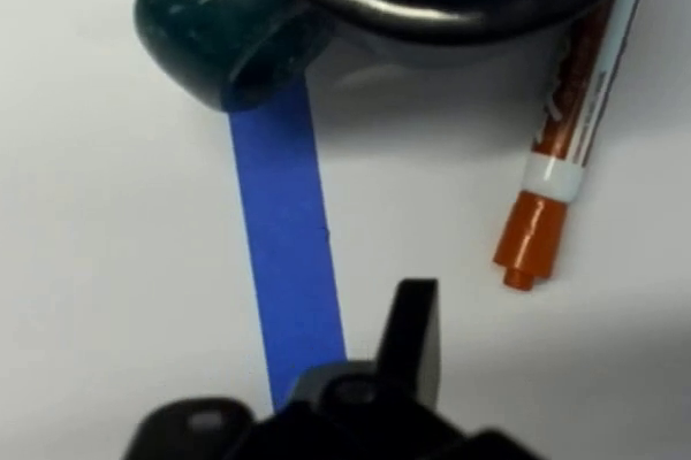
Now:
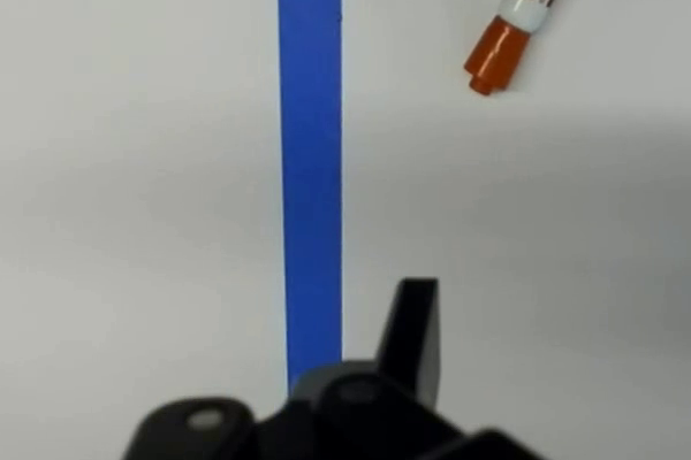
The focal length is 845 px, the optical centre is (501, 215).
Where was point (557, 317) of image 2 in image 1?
out of view
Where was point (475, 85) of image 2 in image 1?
[511, 280]
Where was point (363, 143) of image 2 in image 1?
hidden
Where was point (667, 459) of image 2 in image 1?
out of view
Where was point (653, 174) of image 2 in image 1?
out of view
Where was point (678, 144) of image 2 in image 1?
out of view
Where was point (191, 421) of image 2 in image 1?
on the gripper
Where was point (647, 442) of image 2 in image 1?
out of view
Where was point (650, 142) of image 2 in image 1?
out of view
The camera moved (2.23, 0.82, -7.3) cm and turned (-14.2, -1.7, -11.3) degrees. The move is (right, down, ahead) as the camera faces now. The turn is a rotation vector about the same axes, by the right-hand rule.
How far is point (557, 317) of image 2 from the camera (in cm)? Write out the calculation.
In image 1: out of view, so can't triangulate
Estimated depth ≈ 36.5 cm
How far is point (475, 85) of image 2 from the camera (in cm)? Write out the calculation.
In image 1: (511, 280)
Lens distortion: small
Without the rotation = (511, 280) rotated by (14.2, 1.7, 11.3) degrees = (544, 74)
Parallax in x = 544 - 475 = 69 px
Pixels from centre = 544 - 501 = 43 px
Depth = (focal length · move right - pixels from centre · move ahead) / parallax = (845 · 2.23 - 43 · (-7.3)) / 69 = (1884.35 - (-313.9)) / 69 = 2198.25 / 69 = 31.9 cm
